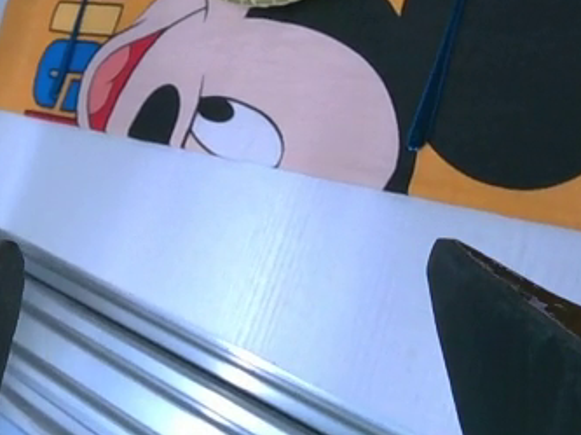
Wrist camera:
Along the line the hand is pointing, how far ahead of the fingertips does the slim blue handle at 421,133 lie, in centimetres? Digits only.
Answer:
16.9
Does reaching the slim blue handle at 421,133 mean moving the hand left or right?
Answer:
right
